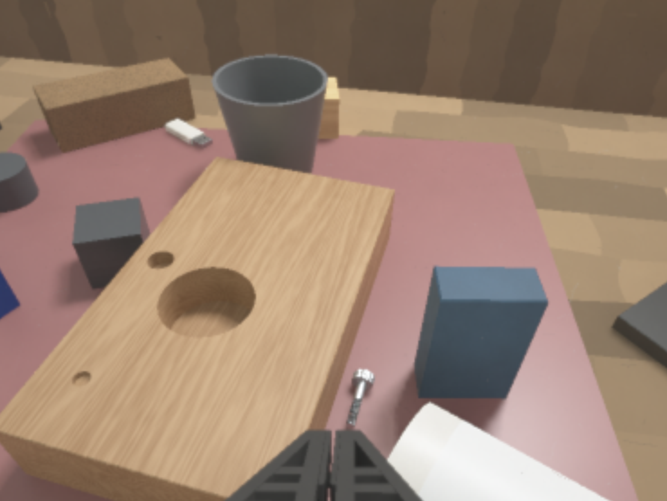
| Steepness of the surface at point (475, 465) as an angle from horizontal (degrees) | 7 |
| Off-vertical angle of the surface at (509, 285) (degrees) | 90 |
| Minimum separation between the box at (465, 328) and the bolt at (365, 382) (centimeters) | 2.3 |
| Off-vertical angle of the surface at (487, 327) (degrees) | 0 |
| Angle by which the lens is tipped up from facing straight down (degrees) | 48 |
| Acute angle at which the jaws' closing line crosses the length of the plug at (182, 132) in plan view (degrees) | 39 |
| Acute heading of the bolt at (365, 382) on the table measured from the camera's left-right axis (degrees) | 74 |
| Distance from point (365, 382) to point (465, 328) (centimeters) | 6.7 |
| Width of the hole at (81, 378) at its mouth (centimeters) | 0.8 |
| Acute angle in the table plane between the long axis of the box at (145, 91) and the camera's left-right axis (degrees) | 33 |
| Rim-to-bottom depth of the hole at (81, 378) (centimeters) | 0.3 |
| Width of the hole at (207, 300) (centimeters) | 4.9 |
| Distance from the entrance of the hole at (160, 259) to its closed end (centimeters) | 0.9 |
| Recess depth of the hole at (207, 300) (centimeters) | 2.7 |
